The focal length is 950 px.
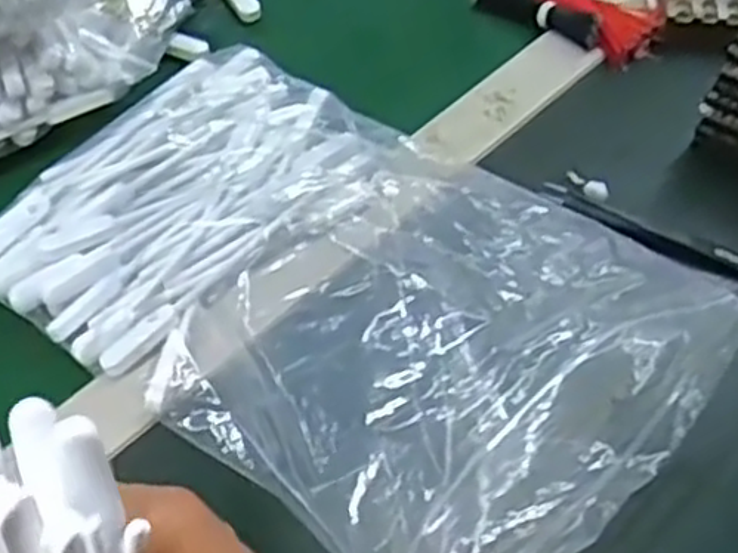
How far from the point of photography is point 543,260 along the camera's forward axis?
1.351 ft

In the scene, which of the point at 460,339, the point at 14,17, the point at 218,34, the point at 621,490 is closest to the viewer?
the point at 460,339

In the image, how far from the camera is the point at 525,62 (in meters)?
0.592

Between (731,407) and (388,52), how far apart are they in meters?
0.316

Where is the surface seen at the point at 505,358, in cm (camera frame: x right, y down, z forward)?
(4.7, 2.9, 34.4)

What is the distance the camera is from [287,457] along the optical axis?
36.4 cm

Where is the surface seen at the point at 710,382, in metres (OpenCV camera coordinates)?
(0.140, 0.044, 0.411)

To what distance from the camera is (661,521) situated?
1.384 feet

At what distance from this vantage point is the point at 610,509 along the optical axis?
0.393 metres

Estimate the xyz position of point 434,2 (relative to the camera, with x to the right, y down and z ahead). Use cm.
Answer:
(4.2, -18.1, 63.8)

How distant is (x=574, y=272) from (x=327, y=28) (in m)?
0.305

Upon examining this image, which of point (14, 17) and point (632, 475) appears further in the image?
point (14, 17)

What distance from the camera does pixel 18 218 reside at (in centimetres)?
48.4

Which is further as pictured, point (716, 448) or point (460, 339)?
point (716, 448)

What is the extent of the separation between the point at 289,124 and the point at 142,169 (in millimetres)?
83

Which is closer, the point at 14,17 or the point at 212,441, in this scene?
the point at 212,441

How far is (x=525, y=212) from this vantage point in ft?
1.466

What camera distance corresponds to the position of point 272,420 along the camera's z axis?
14.42 inches

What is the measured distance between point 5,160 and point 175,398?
21.2 centimetres

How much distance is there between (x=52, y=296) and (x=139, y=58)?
0.161 meters

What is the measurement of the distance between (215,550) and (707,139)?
362 millimetres

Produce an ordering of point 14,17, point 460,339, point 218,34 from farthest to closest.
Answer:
point 218,34
point 14,17
point 460,339

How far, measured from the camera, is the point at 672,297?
41.8 cm
